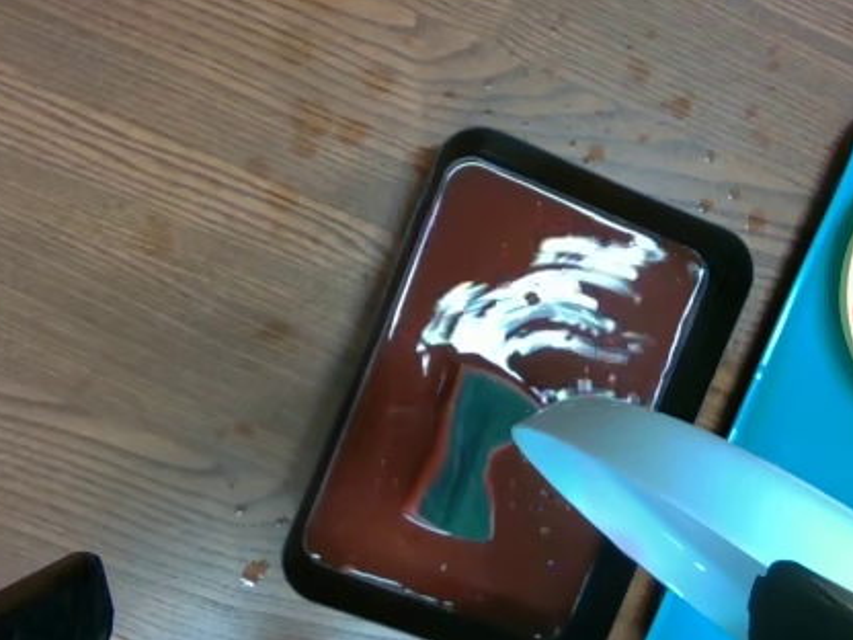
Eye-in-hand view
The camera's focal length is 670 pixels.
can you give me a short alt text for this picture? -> a pale, shiny utensil reaches over a black-rimmed tray of glossy reddish-brown stuff on a wooden surface.
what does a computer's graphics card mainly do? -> it mainly handles drawing images and video so they can be shown on a screen.
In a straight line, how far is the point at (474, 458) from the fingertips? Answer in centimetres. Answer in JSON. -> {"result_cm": 30.3}
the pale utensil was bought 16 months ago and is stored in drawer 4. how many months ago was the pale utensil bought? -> it was bought 16 months ago.
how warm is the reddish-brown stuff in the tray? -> i can't tell its temperature just from a photo.
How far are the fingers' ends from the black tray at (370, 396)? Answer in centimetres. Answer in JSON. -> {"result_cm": 29.6}
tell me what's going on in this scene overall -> a black-rimmed tray sits at an angle on a wood-grain surface, filled with something glossy and reddish-brown that has a bright white glare and a dark green patch in it. a pale bluish utensil comes in from the lower right, and part of a bright blue object shows at the right edge. there are little droplets and brownish spots scattered on the wood.
